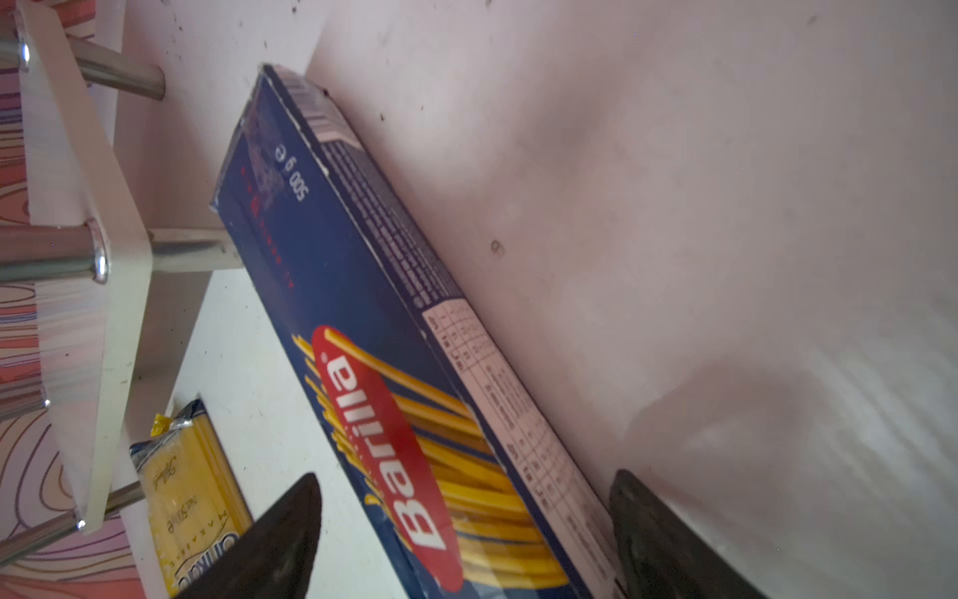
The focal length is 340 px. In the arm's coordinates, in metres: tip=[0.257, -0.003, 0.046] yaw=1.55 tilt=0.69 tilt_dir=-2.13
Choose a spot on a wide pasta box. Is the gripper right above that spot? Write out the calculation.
Wide pasta box: at (490, 520)
Spot straight below the gripper: (456, 489)
Gap right in the picture ≈ 0.011 m
Gap up in the picture ≈ -0.004 m
Picture right, in the arm's axes = (cos(yaw), sin(yaw)) = (cos(1.55), sin(1.55)) = (0.021, 1.000)
Picture up, in the arm's axes = (-sin(yaw), cos(yaw)) = (-1.000, 0.021)
Move = gap right · picture right + gap up · picture up = 0.011 · (0.021, 1.000) + (-0.004) · (-1.000, 0.021) = (0.004, 0.011) m
Target = tip + move = (0.257, -0.003) + (0.004, 0.011) = (0.261, 0.008) m
Length of the move = √(0.004² + 0.011²) = 0.012 m
Lined up (within 0.02 m)? 0.012 < 0.02, so yes
